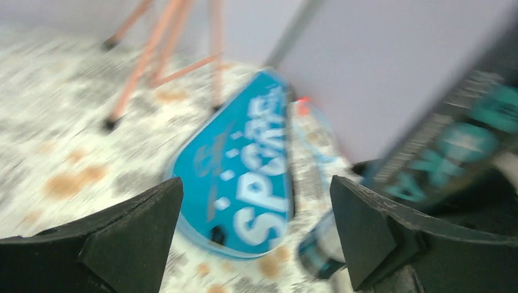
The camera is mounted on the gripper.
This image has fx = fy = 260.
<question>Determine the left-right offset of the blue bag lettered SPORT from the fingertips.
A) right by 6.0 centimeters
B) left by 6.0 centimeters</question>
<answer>B) left by 6.0 centimeters</answer>
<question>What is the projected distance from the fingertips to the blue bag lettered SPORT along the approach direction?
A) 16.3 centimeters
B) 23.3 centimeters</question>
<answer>B) 23.3 centimeters</answer>
